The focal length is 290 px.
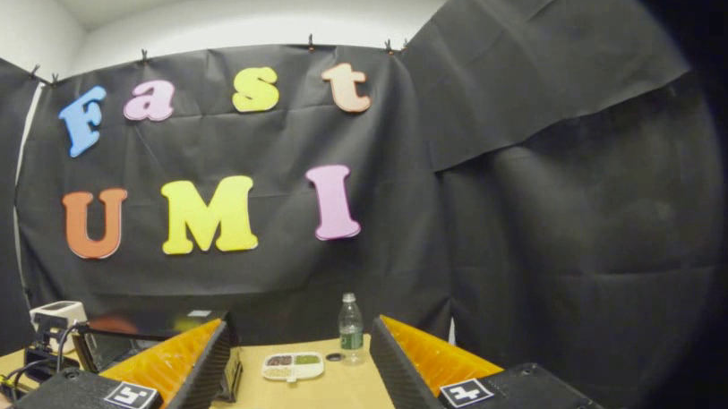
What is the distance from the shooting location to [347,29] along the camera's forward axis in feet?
4.442

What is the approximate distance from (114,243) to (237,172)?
59.1 centimetres

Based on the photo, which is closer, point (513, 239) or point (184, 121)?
point (513, 239)

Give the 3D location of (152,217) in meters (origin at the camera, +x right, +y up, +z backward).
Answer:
(-0.766, -0.051, -0.853)

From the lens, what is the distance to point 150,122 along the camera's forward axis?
0.904 meters

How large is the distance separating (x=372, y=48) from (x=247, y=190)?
3.444 ft

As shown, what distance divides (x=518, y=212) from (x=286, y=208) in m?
0.785

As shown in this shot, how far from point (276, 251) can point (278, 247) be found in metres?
0.019

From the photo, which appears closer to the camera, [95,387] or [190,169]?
[95,387]

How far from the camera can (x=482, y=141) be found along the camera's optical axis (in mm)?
894

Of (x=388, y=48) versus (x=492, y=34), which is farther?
(x=388, y=48)

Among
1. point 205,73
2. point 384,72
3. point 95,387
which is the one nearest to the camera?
point 95,387

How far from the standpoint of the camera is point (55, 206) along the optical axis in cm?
66.4

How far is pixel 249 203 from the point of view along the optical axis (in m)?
0.985

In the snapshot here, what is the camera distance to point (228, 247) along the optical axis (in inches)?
36.42

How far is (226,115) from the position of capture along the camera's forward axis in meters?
1.027

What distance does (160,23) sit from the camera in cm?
105.9

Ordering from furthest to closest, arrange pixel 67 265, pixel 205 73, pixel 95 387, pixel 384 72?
pixel 384 72 > pixel 205 73 > pixel 67 265 > pixel 95 387

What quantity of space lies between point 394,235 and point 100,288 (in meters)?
1.176

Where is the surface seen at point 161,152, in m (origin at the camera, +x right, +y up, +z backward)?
(-0.775, 0.242, -0.909)

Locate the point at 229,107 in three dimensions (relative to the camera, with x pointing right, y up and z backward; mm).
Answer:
(-534, 464, -1041)

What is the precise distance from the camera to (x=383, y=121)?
117.6 cm

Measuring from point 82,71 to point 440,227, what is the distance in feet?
6.588
